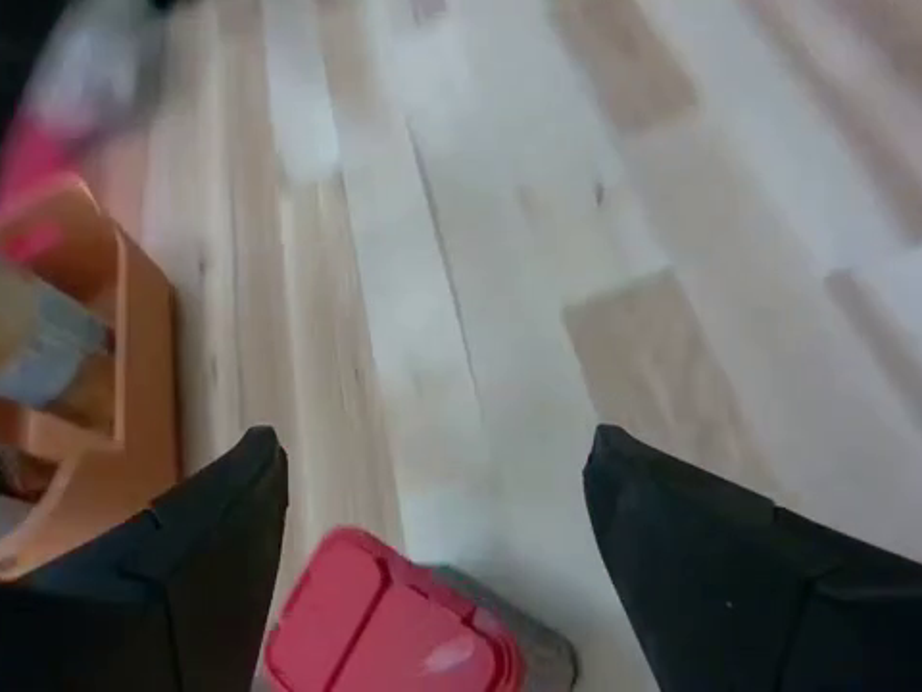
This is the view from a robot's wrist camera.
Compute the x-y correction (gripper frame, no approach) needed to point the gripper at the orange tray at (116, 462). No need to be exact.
12 cm to the left and 8 cm down
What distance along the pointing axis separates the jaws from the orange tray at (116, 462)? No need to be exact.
14 cm
